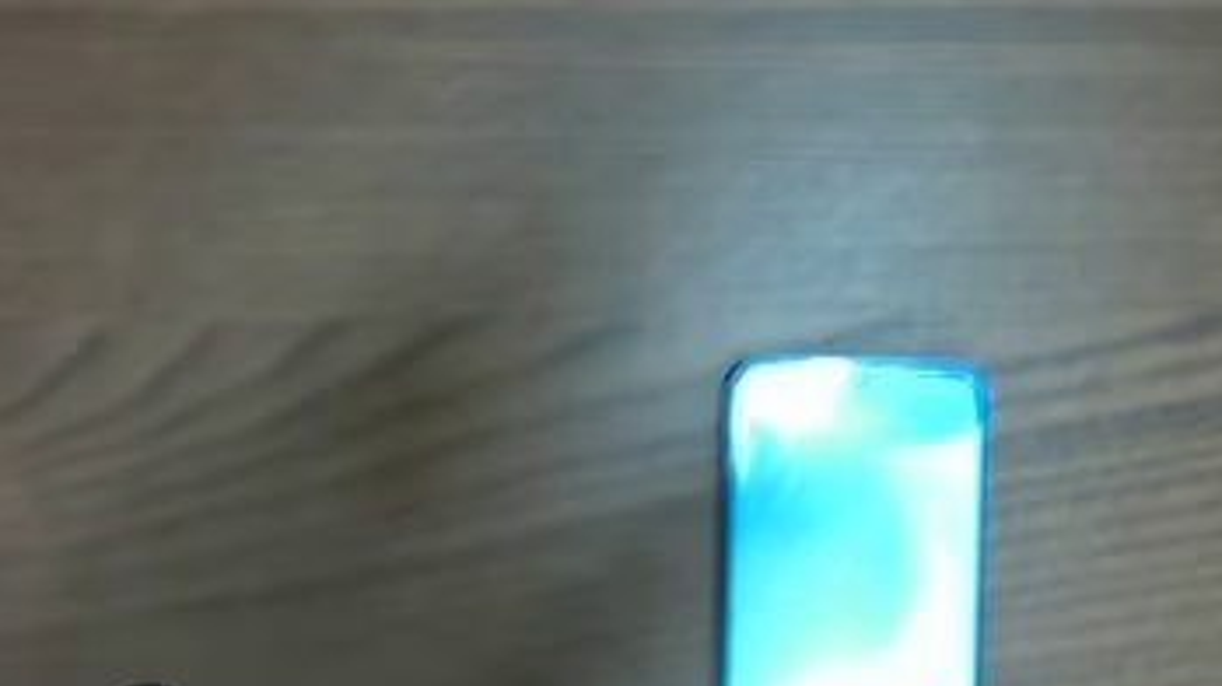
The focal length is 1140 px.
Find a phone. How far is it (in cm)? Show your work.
Pixel: (856, 432)
Edges: (723, 636), (979, 642)
Size in the image = sqrt((979 - 723)^2 + (642 - 636)^2) = 256 px
Real size: about 7.4 cm
Depth = focal length * real size / size in the image = 1140 * 7.4 / 256 = 33.0 cm
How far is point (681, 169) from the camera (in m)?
0.33
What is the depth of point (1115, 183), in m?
0.34
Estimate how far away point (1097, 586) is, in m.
0.34
